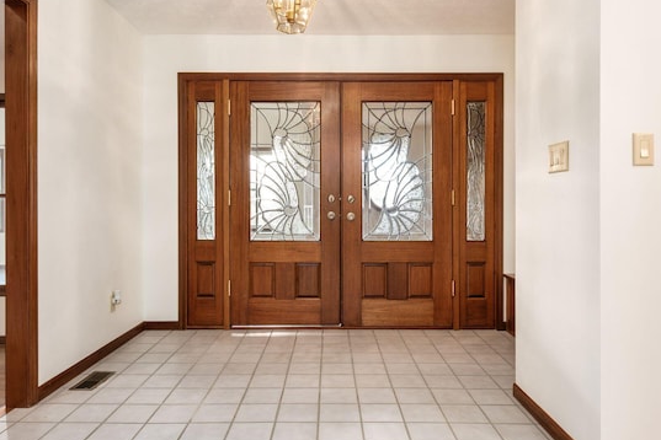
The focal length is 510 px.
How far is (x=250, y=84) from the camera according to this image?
430cm

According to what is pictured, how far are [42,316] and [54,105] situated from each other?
3.93 feet

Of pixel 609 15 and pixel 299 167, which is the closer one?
pixel 609 15

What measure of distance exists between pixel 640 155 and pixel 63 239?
300 cm

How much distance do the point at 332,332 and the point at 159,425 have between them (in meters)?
1.98

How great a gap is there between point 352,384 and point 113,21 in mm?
3071

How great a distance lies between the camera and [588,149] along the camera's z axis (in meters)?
1.93

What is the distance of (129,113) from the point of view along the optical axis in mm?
4074

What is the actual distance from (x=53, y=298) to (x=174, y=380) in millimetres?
836

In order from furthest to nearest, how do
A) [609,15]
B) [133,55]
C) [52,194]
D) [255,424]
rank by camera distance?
[133,55] > [52,194] > [255,424] > [609,15]

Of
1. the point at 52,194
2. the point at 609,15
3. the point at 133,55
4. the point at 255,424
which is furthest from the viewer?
the point at 133,55

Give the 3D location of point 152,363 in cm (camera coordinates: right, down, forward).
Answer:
(-119, 96, 345)

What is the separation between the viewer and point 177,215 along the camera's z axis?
4339 millimetres

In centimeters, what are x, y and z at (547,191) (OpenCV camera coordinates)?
(100, -13, 233)

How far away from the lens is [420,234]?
4305 mm

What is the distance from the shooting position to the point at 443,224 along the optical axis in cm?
428

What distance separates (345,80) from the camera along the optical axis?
4283mm

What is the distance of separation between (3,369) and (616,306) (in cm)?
372

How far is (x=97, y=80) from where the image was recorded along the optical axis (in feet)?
11.6

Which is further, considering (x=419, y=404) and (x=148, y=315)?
(x=148, y=315)

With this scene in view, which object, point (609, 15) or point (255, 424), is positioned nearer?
point (609, 15)

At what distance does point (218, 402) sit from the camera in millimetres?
2738

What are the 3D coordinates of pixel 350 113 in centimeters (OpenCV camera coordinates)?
(17, -90, 429)
